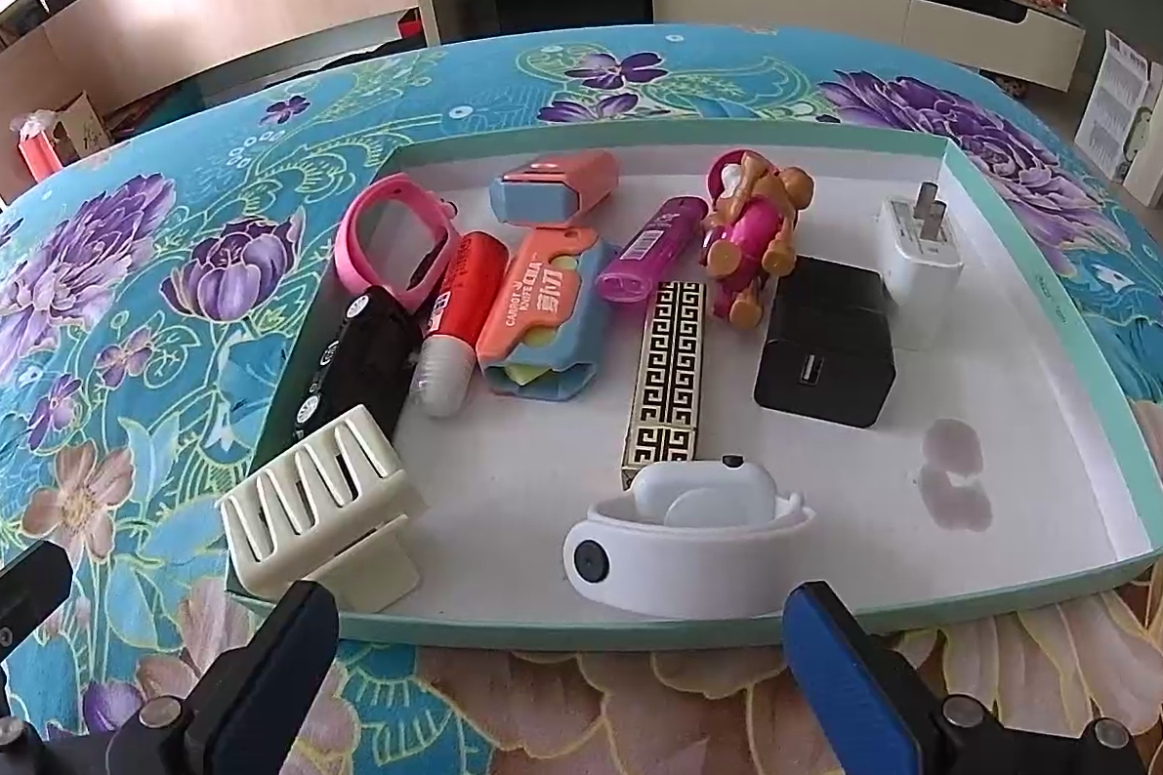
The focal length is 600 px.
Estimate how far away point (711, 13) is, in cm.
108.2
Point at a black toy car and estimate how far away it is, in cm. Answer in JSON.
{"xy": [362, 359], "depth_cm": 18.7}
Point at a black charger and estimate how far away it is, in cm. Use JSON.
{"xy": [828, 348], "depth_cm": 16.4}
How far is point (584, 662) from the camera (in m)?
0.152
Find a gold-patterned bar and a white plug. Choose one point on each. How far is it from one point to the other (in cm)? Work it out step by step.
Gold-patterned bar: at (666, 378), depth ≈ 18.1 cm
White plug: at (915, 256), depth ≈ 16.7 cm
Difference across the image ≈ 9.5 cm
Depth difference = 18.1 − 16.7 = 1.4 cm
Straight-line distance = √(difference across the image² + depth difference²) = √(9.5² + 1.4²) = 9.6 cm
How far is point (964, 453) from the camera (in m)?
0.168
